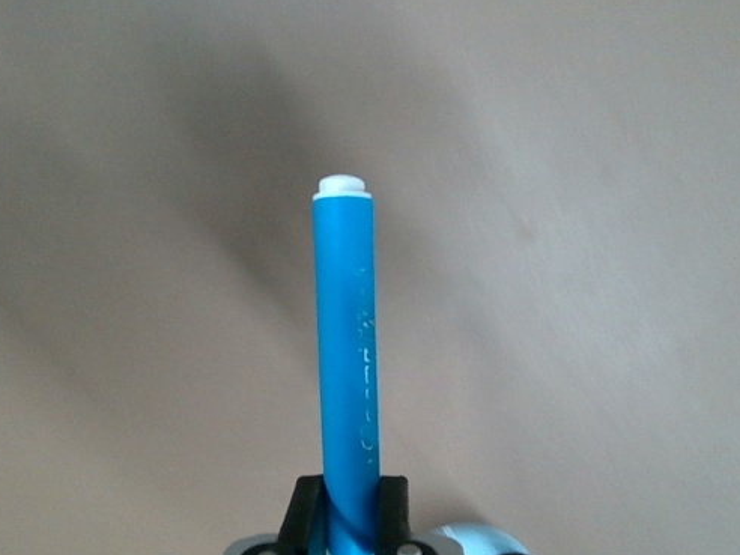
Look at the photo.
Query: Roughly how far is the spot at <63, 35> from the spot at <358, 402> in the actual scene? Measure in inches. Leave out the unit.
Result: 9.7
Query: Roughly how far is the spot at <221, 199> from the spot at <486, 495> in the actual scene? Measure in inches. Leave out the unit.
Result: 8.3
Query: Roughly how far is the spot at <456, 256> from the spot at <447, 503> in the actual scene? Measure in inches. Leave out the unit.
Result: 5.5
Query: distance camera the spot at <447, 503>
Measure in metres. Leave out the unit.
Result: 0.318
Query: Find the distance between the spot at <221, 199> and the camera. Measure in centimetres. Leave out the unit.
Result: 29.2
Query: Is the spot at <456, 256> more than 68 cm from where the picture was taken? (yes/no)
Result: no
